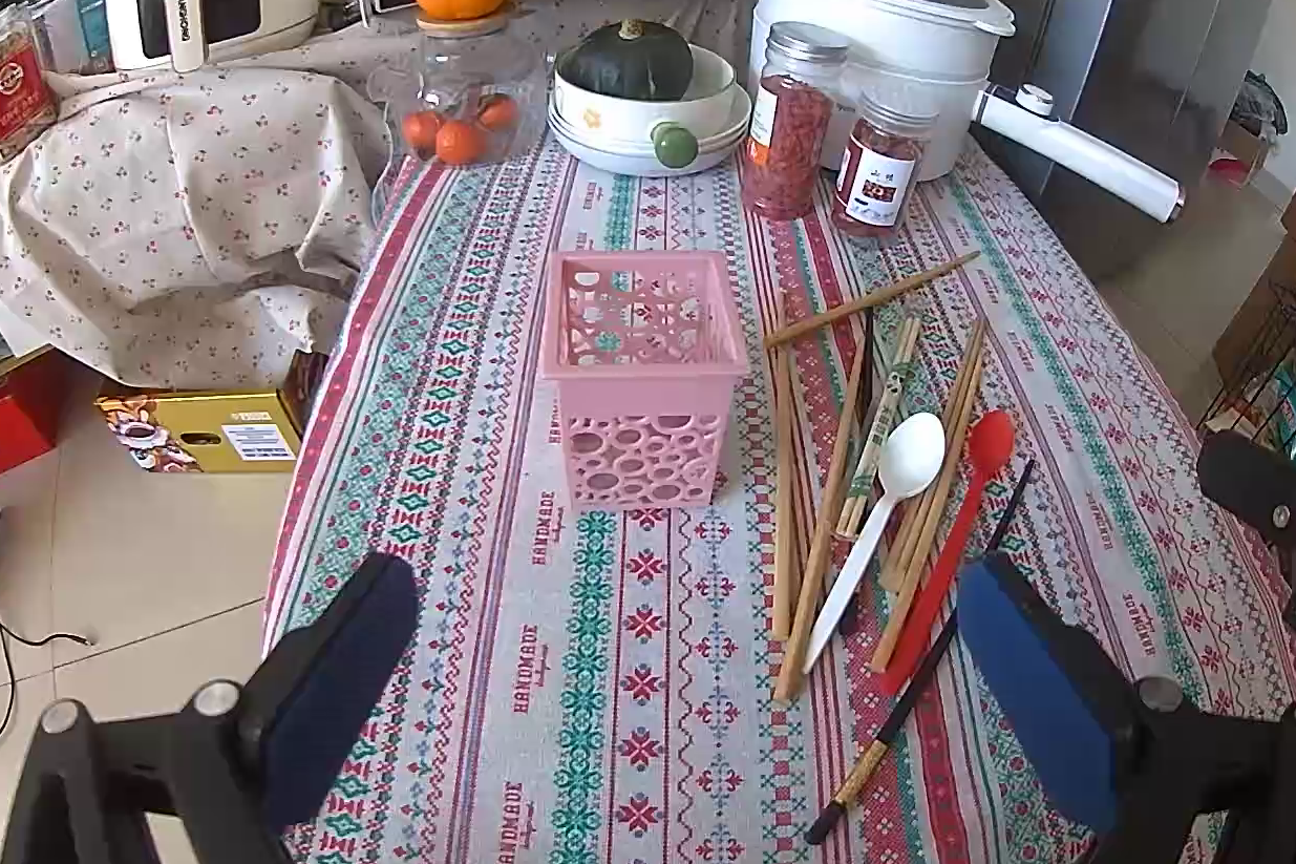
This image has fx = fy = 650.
Is the pink basket seen at (x=651, y=420) wider than 31 millimetres in width? Return a boolean.
Answer:
true
With the white spoon seen at (x=913, y=452) as the goal, is the required motion of the pink basket seen at (x=651, y=420) to the left or to the right in the image?
Answer:
right
Which direction, right or left, gets the red spoon seen at (x=989, y=443) over to the pink basket seen at (x=651, y=420)?
Answer:
left
